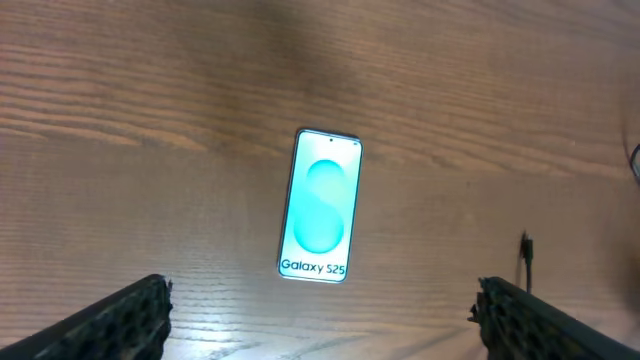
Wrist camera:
[INFO] viewer distance to pixel (502, 311): 8.4 centimeters.
[INFO] shallower of pixel (327, 115) and pixel (624, 62): Pixel (327, 115).
[INFO] camera range to pixel (259, 205): 31.9 centimeters.
[INFO] viewer distance to pixel (22, 149): 27.6 centimeters.
